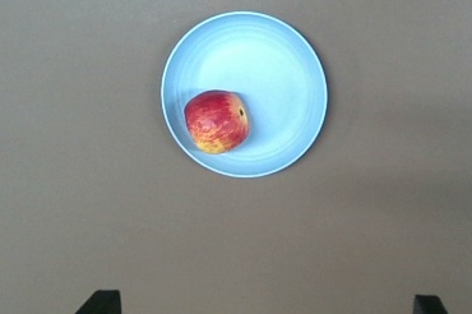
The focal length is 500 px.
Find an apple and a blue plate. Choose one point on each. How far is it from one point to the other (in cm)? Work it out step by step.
Apple: at (216, 119), depth: about 55.2 cm
Blue plate: at (248, 54), depth: about 60.0 cm
Gap across the image: about 8.6 cm
Depth gap = 60.0 - 55.2 = 4.8 cm
Straight-line distance = sqrt(gap across the image^2 + depth gap^2) = sqrt(8.6^2 + 4.8^2) = 9.8 cm
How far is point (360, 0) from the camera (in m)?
0.59
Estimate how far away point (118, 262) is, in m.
0.67
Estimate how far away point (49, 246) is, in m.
0.67
